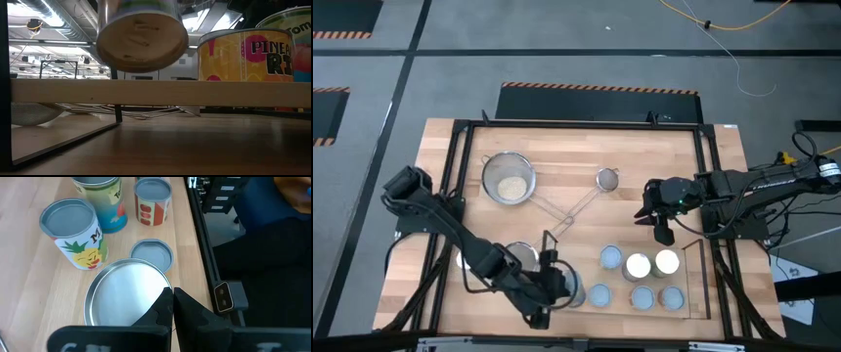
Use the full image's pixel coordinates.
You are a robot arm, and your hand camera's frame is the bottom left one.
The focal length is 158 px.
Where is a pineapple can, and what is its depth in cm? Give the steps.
Pixel: (78, 233)
Edge pixels: (59, 249), (96, 216)
Size in pixels = √((96 - 59)² + (249 - 216)²) = 50 px
Real size ≈ 6.1 cm
Distance from the camera = focal length · real size / size in pixels = 158 · 6.1 / 50 = 19.3 cm
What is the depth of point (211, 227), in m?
1.356
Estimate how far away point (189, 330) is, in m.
0.068
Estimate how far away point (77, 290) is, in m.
0.234
